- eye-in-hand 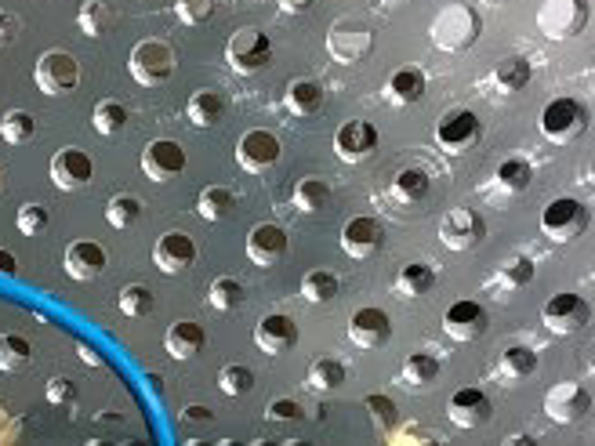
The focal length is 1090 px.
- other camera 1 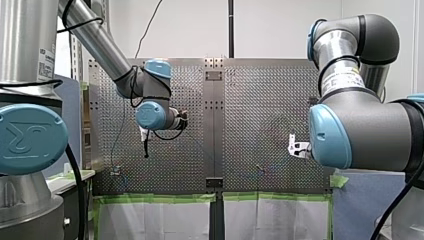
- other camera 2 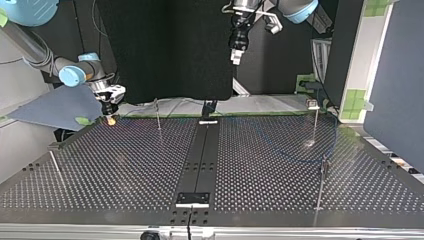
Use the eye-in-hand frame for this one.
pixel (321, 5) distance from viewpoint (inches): 8.8
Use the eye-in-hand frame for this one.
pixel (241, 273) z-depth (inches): 9.3
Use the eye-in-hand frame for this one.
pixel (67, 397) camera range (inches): 9.6
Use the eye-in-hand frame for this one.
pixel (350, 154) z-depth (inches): 9.1
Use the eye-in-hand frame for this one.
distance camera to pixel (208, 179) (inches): 9.1
